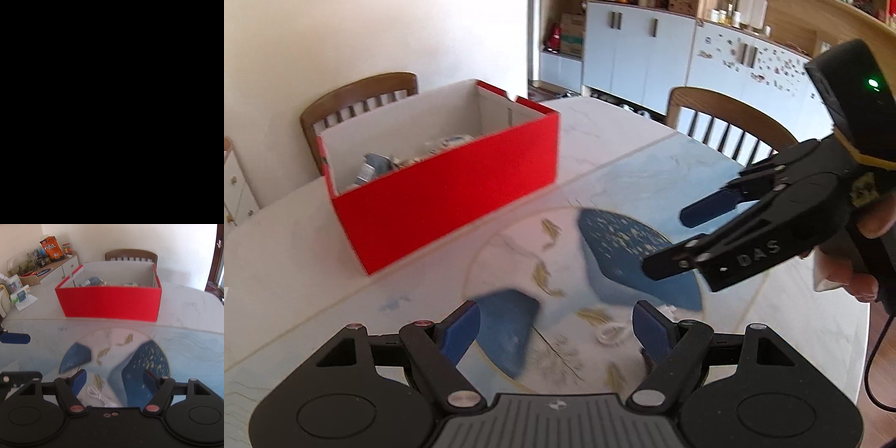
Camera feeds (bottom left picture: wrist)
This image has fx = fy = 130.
Of pixel (75, 254) and the red box at (111, 303), is the latter farther from the camera? Yes or no?
Answer: No
The counter at (195, 310) further away than the wooden chair at (131, 254)? Yes or no?
Answer: No
distance camera pixel (113, 287)
I need it in centimeters. Reply in plain English.
Answer: From where the picture was taken, pixel (113, 287) is about 27.9cm away.
What's the range from the camera to pixel (47, 356), in centimeters? Reply in plain English.
Answer: Pixel (47, 356) sits 29.9cm from the camera.
How far is pixel (151, 330) from where the picture was taken, in centimeters? Reply in plain English.
Answer: The z-distance from the camera to pixel (151, 330) is 32.4cm.
How much distance separates the camera from pixel (173, 298), in centimeters? Reply in plain English.
Answer: Looking through the camera, pixel (173, 298) is about 41.9cm away.
Let me know the depth of pixel (124, 265). I need it in centimeters. Reply in plain English.
Answer: Pixel (124, 265) has a depth from the camera of 42.1cm.
